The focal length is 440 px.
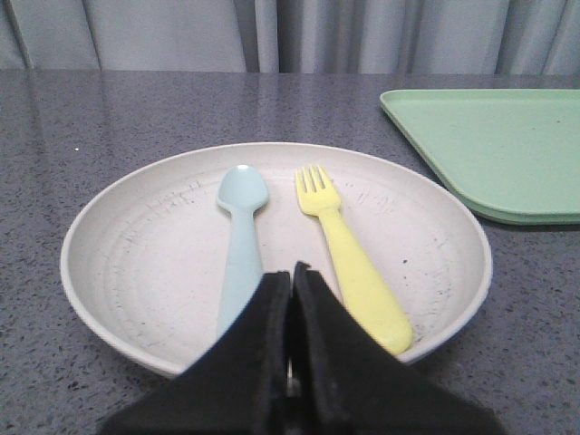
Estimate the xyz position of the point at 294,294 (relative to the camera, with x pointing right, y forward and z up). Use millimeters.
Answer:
(1, 113, -25)

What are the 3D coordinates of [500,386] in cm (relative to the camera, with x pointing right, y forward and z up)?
(8.1, 17.2, -7.3)

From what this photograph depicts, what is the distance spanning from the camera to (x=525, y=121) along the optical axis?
0.433m

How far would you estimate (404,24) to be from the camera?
621 millimetres

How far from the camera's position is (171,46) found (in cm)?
59.6

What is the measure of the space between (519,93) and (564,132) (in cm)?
10.3

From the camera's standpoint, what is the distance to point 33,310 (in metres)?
0.204

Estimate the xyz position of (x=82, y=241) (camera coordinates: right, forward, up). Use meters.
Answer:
(-0.099, 0.214, -0.021)

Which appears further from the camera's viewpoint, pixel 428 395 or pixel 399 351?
pixel 399 351

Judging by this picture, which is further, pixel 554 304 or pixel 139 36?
pixel 139 36

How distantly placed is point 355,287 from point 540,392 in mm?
80

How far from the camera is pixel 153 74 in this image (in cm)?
58.6

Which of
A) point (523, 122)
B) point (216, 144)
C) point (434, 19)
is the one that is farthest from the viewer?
point (434, 19)

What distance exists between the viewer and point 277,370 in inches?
2.97

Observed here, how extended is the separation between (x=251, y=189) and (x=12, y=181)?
0.564 feet

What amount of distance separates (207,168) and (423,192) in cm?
14.0

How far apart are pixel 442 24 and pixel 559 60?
7.06 inches

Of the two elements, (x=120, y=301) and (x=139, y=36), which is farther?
(x=139, y=36)

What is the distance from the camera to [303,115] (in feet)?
1.500

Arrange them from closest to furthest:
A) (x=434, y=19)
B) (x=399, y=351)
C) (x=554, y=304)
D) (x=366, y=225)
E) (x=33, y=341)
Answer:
(x=399, y=351)
(x=33, y=341)
(x=554, y=304)
(x=366, y=225)
(x=434, y=19)

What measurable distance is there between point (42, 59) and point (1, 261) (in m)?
0.448

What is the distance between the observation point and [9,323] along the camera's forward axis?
19.6cm

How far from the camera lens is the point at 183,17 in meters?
0.579
